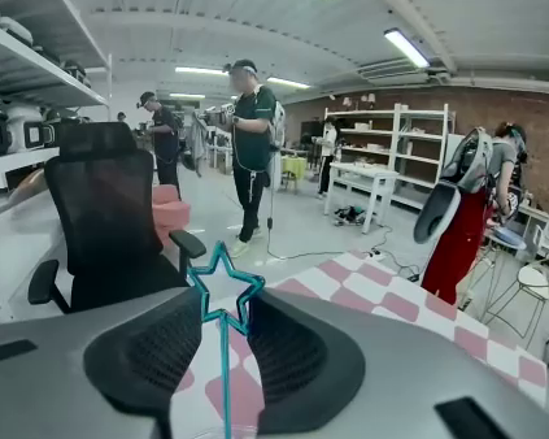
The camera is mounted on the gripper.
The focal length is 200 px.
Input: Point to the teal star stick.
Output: x=226, y=291
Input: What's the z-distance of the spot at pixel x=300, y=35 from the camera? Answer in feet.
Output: 8.6 feet.
